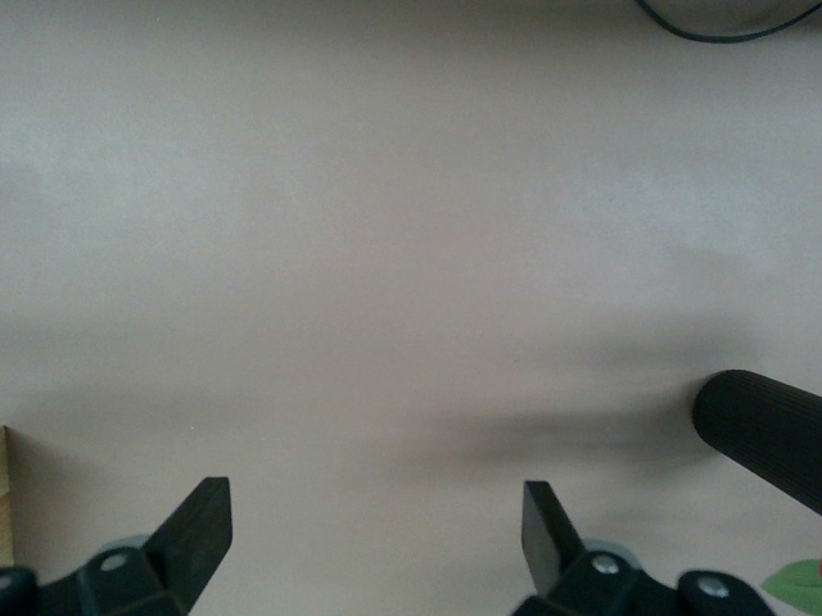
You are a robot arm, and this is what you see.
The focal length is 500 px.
In the photo, the black ribbed cylinder seen at (763, 422) is found to the right of the gripper.
Only counting the approach direction, the black ribbed cylinder seen at (763, 422) is forward of the fingertip plane by 11.2 inches.
